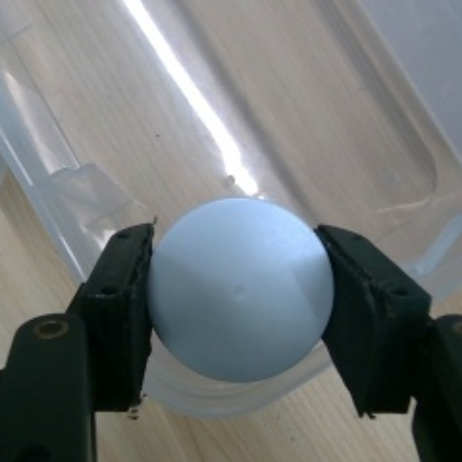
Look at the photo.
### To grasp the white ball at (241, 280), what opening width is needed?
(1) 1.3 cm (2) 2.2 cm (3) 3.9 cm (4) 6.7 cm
3

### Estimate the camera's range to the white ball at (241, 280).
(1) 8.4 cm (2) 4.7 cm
1

